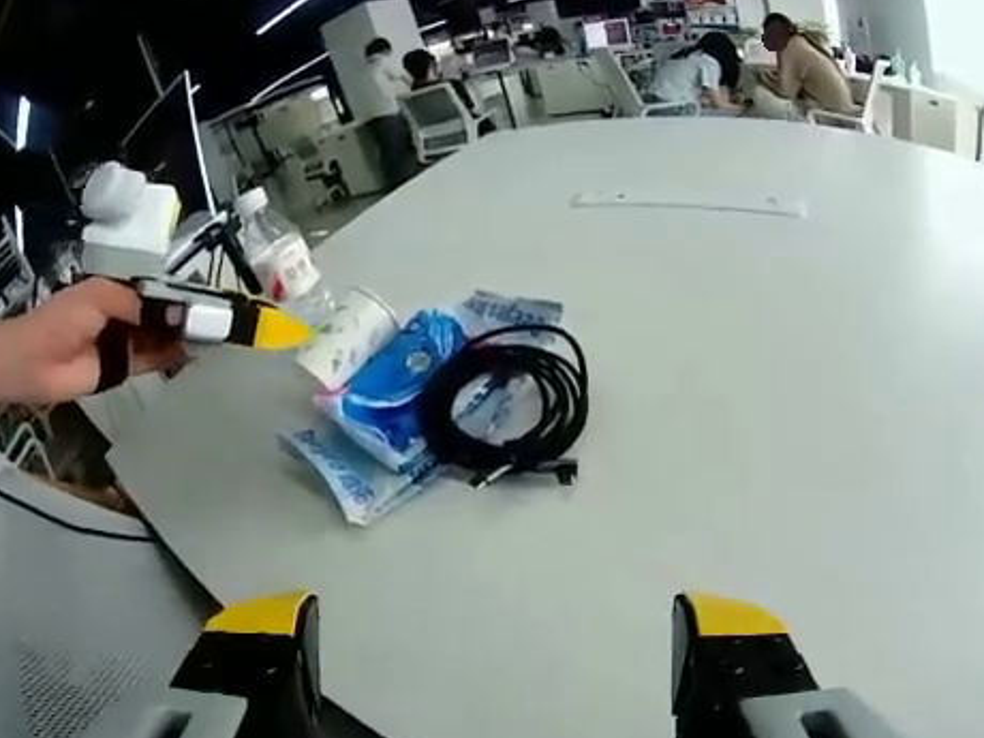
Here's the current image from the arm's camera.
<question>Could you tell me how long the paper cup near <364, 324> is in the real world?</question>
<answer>Roughly 8.2 centimeters.</answer>
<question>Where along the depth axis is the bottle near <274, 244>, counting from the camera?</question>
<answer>Roughly 37.5 centimeters.</answer>
